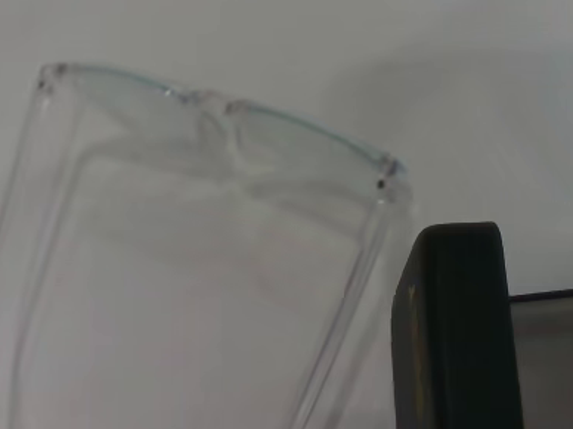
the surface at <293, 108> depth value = 33.4 centimetres
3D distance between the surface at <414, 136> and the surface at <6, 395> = 18.2 centimetres
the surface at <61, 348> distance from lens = 34.1 centimetres
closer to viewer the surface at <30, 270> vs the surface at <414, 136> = the surface at <414, 136>
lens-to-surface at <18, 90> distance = 39.7 centimetres
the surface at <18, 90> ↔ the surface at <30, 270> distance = 8.8 centimetres
